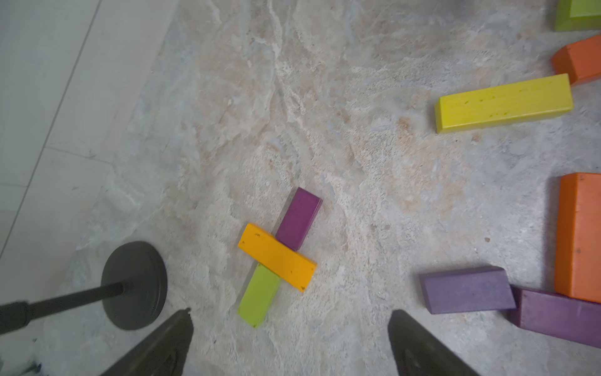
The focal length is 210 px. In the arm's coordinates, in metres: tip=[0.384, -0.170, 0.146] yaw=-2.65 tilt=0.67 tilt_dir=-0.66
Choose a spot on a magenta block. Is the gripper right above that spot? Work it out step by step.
Magenta block: at (299, 219)
Spot straight below the gripper: (331, 265)
Error right in the image ≈ -0.031 m
Error up in the image ≈ 0.046 m
Image right, in the arm's axes = (cos(yaw), sin(yaw)) = (cos(-2.65), sin(-2.65)) = (-0.882, -0.472)
Image up, in the arm's axes = (-sin(yaw), cos(yaw)) = (0.472, -0.882)
Move = error right · image right + error up · image up = -0.031 · (-0.882, -0.472) + 0.046 · (0.472, -0.882) = (0.049, -0.026) m
New position = tip + move = (0.384, -0.170) + (0.049, -0.026) = (0.433, -0.196) m
Length of the move = √(0.049² + (-0.026)²) = 0.055 m
Lined up (within 0.02 m)? 0.055 ≥ 0.02, so no
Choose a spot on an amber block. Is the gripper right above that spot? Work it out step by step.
Amber block: at (277, 257)
Spot straight below the gripper: (331, 265)
Error right in the image ≈ -0.057 m
Error up in the image ≈ 0.009 m
Image right, in the arm's axes = (cos(yaw), sin(yaw)) = (cos(-2.65), sin(-2.65)) = (-0.882, -0.472)
Image up, in the arm's axes = (-sin(yaw), cos(yaw)) = (0.472, -0.882)
Move = error right · image right + error up · image up = -0.057 · (-0.882, -0.472) + 0.009 · (0.472, -0.882) = (0.055, 0.019) m
New position = tip + move = (0.384, -0.170) + (0.055, 0.019) = (0.439, -0.151) m
Length of the move = √(0.055² + 0.019²) = 0.058 m
Lined up (within 0.02 m)? 0.058 ≥ 0.02, so no
